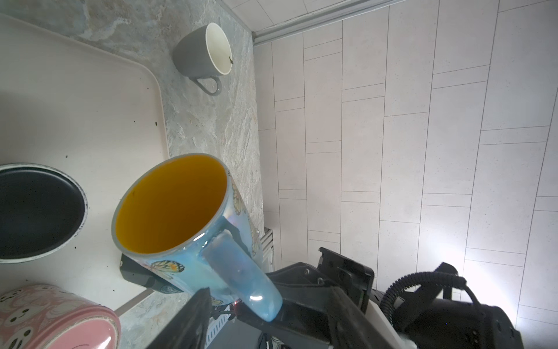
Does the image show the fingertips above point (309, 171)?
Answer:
No
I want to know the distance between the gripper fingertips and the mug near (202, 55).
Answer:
Roughly 0.410 metres
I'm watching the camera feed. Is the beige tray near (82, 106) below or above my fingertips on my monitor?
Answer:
Above
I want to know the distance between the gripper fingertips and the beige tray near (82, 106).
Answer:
Roughly 0.354 metres
